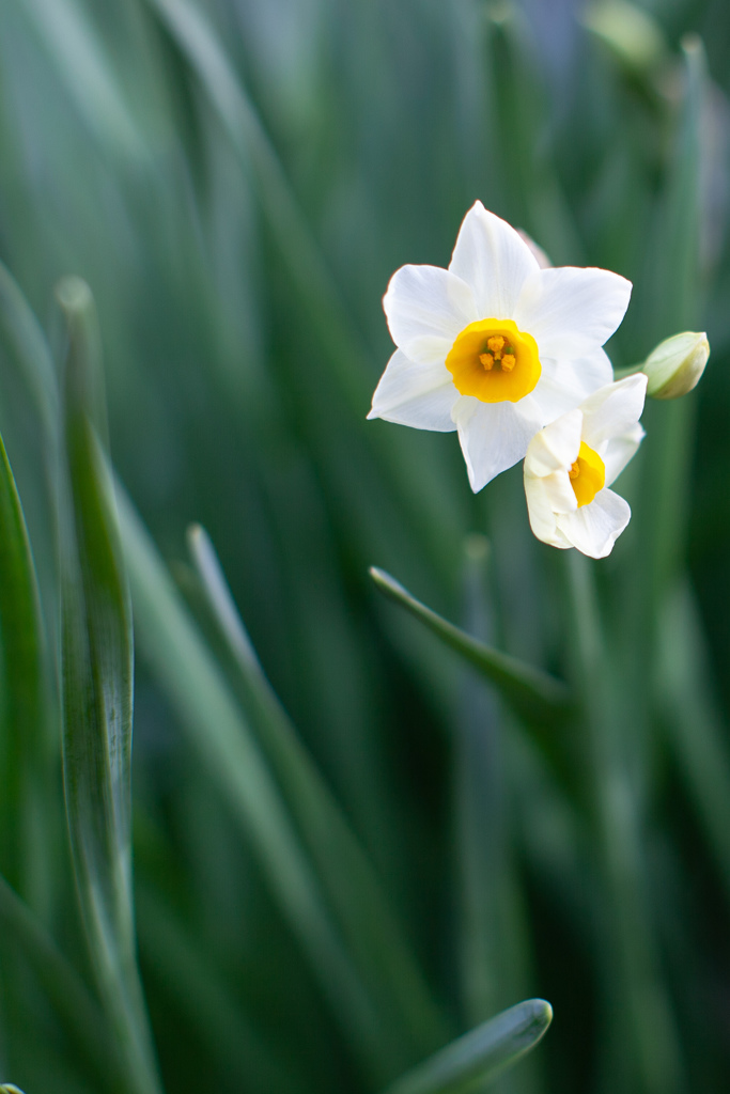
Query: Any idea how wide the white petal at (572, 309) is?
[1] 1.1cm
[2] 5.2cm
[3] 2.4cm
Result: [1] 1.1cm
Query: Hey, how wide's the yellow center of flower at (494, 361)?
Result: 1.2cm
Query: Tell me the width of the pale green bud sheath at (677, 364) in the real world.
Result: 0.7cm
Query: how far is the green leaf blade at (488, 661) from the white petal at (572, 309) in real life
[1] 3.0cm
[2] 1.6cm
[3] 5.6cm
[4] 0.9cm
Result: [3] 5.6cm
